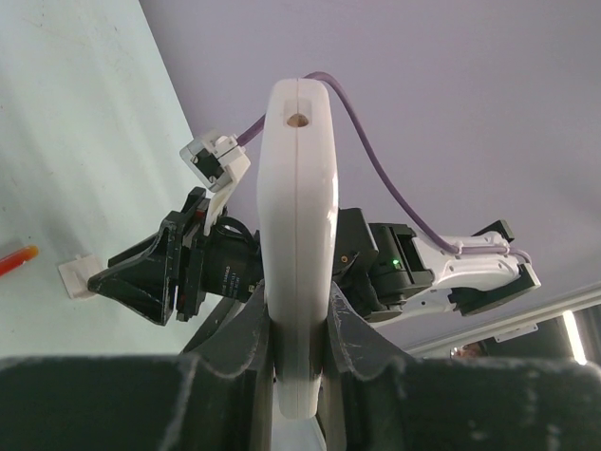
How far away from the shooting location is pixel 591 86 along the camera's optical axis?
0.758m

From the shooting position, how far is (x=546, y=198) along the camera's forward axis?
806mm

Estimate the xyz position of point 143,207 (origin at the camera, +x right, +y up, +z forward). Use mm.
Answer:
(-201, 23, 477)

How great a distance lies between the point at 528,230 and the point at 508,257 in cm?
46.9

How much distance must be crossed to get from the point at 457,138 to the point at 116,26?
0.677 m

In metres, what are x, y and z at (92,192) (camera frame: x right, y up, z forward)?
(-0.216, 0.035, 0.386)

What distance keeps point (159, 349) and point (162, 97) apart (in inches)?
18.52

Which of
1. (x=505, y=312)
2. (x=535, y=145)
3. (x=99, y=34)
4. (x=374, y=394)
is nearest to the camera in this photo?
(x=374, y=394)

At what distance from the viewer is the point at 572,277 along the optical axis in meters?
0.833

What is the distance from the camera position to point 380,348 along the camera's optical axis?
7.9cm

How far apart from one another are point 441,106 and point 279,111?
2.598ft

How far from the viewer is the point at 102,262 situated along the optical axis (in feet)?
1.192

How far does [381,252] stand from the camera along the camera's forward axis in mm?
324

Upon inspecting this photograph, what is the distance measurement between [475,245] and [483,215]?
0.464 meters

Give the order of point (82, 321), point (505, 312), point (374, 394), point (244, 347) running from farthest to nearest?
point (505, 312)
point (82, 321)
point (244, 347)
point (374, 394)

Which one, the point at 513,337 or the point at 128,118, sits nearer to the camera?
the point at 128,118

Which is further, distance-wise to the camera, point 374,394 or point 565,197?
point 565,197

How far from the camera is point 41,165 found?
32.8 centimetres

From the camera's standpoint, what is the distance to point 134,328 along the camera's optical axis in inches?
14.80

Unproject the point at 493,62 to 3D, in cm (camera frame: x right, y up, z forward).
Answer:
(40.3, 34.1, 76.4)

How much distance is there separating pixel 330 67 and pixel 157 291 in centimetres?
65.3

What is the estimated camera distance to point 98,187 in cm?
39.8

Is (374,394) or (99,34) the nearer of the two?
(374,394)
